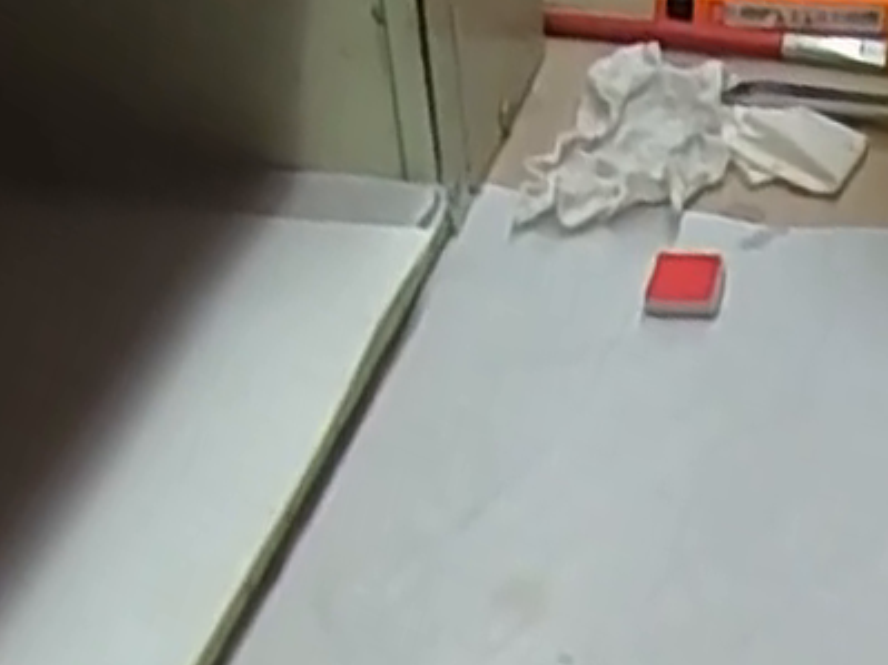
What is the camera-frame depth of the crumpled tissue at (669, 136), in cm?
44.4
